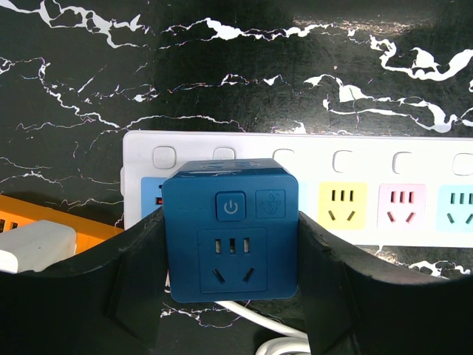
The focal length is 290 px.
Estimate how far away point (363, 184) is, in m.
0.20
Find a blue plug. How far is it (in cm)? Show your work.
Pixel: (230, 211)
Edge pixels: (166, 232), (297, 227)
Size in the image = sqrt((297 - 166)^2 + (232 - 227)^2) = 131 px
Actual size: about 5.7 cm
Distance = focal length * actual size / size in the image = 290 * 5.7 / 131 = 12.6 cm
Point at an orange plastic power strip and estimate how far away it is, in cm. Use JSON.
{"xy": [17, 214], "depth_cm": 21.2}
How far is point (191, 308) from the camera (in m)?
0.24
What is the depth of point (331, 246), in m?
0.10
